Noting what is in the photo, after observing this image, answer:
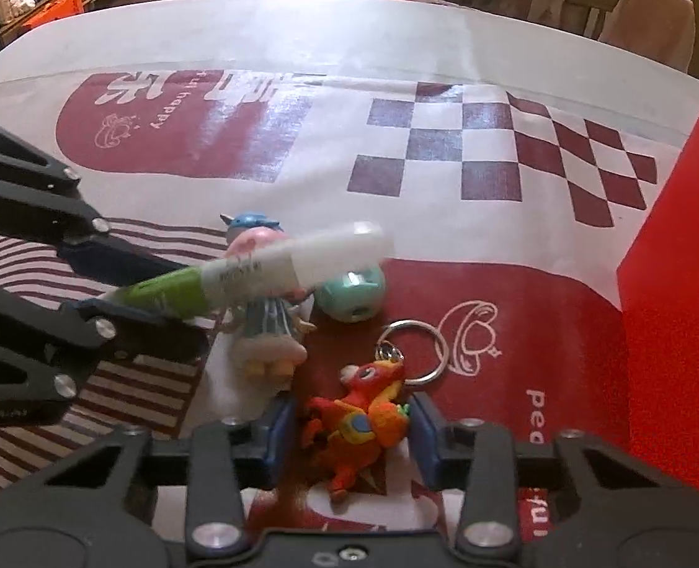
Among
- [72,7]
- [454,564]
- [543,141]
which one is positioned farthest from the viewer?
[72,7]

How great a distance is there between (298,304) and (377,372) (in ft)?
0.161

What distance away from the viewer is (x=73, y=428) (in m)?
0.153

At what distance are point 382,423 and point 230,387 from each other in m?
0.067

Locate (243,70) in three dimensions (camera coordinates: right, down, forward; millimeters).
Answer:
(-83, -166, 327)

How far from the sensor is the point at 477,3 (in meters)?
1.355

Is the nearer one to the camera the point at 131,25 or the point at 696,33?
the point at 131,25

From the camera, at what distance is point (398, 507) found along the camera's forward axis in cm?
14.1

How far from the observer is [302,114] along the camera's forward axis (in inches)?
11.32

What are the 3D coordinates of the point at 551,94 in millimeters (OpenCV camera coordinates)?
(163, -155, 328)

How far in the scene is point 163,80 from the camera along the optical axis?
12.74 inches

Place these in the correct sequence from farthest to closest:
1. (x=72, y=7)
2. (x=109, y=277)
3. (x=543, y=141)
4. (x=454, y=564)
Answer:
(x=72, y=7)
(x=543, y=141)
(x=109, y=277)
(x=454, y=564)

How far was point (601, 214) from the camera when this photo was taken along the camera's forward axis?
0.789 ft

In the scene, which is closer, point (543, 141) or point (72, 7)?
point (543, 141)

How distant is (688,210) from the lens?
147 millimetres

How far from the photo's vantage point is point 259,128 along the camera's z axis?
0.912ft

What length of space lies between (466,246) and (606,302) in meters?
0.076

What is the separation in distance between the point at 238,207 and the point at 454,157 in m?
0.125

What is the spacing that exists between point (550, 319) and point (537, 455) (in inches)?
4.84

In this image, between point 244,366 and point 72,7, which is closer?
point 244,366

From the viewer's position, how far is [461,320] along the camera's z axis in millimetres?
191

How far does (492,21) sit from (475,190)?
1.009 ft

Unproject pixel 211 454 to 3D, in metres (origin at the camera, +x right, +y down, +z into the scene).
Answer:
(-0.026, 0.031, 0.079)
